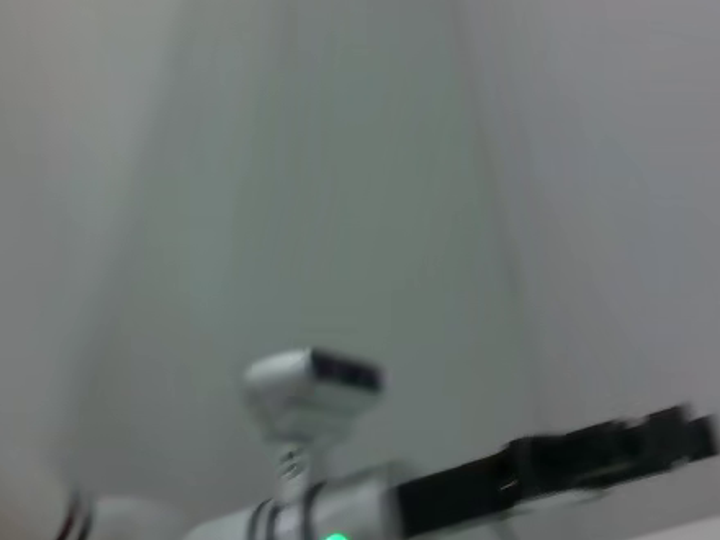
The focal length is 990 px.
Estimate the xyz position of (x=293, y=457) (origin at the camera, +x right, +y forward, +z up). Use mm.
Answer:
(-41, 615, -116)

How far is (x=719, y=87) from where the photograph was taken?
745 mm

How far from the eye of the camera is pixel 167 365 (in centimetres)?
102.7

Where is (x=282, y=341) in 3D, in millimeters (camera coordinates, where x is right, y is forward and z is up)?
(-80, 1025, -74)

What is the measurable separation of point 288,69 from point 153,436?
0.403 meters

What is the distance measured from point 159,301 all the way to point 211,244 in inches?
3.15

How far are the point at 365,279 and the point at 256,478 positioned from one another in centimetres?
23.9

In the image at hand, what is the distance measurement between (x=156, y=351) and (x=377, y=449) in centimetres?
25.1

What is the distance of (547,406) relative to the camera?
1045mm

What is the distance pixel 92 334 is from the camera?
1022mm

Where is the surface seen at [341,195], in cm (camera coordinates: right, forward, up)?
(-1.9, 101.0, 7.6)

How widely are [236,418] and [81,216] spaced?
26.0 centimetres

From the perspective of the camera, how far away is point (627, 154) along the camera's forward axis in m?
0.868

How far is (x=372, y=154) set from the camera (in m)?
1.006

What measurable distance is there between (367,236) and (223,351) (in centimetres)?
19.0

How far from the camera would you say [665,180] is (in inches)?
32.63

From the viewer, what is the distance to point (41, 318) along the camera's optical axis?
1019mm

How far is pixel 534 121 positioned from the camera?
1007 mm
